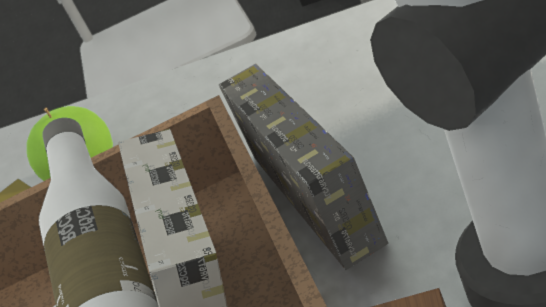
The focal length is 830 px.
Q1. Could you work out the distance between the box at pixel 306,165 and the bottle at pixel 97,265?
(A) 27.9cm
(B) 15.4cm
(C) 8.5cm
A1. (B) 15.4cm

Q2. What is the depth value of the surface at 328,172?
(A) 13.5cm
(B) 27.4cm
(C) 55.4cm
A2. (C) 55.4cm

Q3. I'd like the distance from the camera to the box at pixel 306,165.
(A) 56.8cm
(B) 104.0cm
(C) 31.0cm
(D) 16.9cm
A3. (A) 56.8cm

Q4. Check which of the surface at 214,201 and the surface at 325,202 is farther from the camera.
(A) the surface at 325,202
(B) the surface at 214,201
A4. (B) the surface at 214,201

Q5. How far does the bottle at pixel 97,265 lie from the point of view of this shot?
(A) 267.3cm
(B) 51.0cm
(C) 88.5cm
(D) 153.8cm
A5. (B) 51.0cm

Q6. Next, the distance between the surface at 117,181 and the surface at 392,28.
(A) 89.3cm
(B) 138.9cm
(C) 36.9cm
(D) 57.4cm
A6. (C) 36.9cm

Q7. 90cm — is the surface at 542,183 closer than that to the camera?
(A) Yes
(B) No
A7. (A) Yes

